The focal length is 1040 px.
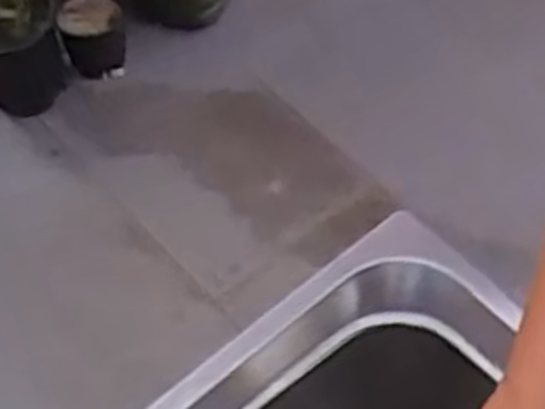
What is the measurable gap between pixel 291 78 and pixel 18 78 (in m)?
0.443

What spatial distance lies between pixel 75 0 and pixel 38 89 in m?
0.153

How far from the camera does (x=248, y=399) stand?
58.4 cm

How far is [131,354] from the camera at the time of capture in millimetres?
1424

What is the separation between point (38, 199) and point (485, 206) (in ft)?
2.236

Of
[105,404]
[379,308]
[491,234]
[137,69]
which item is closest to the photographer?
[379,308]

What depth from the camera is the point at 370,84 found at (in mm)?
1825

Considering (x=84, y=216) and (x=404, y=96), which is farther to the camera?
(x=404, y=96)

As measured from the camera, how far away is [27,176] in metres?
1.614

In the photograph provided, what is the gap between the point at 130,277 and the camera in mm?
1493

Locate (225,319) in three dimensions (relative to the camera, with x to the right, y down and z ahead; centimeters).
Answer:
(-6.5, 16.0, 145.3)

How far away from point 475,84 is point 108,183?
70.3 centimetres

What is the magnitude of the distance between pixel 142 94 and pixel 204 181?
21.1 cm

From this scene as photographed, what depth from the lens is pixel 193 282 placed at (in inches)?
58.37

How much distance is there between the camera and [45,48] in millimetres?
1642

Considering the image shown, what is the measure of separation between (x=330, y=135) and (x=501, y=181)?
0.288m

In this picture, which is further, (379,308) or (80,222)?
(80,222)

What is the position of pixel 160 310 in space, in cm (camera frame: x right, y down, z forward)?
(-15.6, 14.8, 146.2)

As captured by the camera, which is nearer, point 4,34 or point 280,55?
point 4,34

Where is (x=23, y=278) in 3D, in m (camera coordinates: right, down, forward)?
(-0.351, 0.105, 1.498)

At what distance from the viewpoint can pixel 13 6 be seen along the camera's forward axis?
1.582 m

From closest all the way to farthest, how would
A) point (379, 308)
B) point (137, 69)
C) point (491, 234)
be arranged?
point (379, 308), point (491, 234), point (137, 69)

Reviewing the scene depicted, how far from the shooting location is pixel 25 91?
1.658 metres
